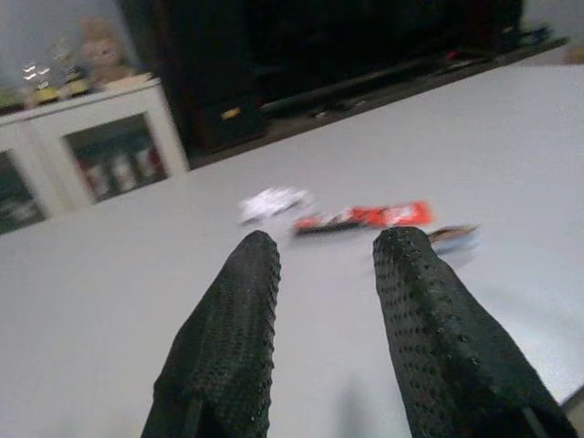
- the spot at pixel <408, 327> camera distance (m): 0.074
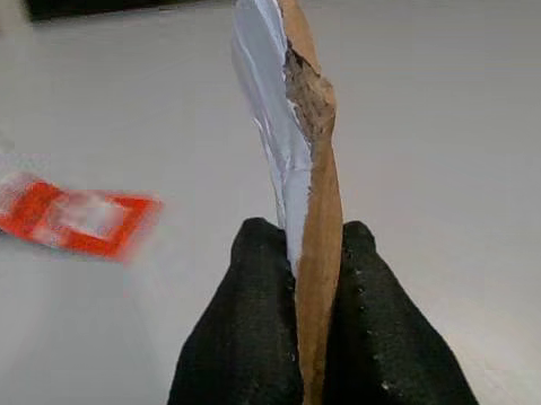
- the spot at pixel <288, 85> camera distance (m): 0.086
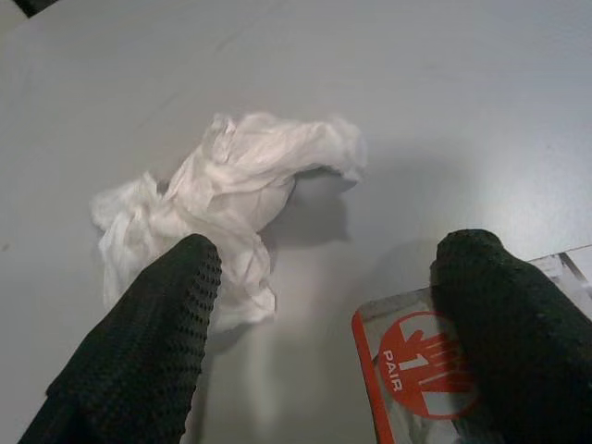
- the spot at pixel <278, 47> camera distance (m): 0.194
